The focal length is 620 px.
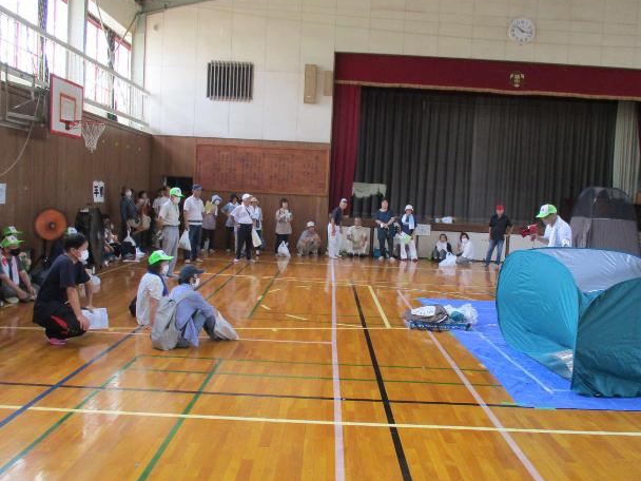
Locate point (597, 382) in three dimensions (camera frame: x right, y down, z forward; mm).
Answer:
(2383, 1221, 5327)

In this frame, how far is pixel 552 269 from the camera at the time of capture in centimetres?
592

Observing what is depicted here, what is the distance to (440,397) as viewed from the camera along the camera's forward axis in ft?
17.2

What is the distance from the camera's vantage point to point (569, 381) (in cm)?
570

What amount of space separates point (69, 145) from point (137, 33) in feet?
22.3

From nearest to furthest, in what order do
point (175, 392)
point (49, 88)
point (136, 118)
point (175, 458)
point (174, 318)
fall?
point (175, 458) → point (175, 392) → point (174, 318) → point (49, 88) → point (136, 118)

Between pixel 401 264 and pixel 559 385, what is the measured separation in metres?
10.2

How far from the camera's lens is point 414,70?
1731 centimetres

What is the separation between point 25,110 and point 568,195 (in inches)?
638

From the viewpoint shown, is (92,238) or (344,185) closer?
(92,238)

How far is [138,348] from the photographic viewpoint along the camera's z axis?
6.37 m

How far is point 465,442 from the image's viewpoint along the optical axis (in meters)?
4.27

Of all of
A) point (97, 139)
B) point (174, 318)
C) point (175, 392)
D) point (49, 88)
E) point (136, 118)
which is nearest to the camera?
point (175, 392)

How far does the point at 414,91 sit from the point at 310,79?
13.3 feet

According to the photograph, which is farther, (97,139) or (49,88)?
(97,139)

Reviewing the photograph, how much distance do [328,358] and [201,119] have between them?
12.5m

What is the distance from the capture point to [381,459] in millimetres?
3923

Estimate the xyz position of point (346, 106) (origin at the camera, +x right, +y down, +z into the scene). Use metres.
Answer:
(0.74, -3.84, 17.69)

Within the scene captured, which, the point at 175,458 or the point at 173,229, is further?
the point at 173,229

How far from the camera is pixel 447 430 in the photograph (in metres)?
4.47

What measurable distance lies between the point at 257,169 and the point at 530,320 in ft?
38.5

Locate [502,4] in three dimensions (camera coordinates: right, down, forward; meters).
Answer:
(5.11, -6.62, 17.27)

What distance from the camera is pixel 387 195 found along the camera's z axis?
19.9 metres
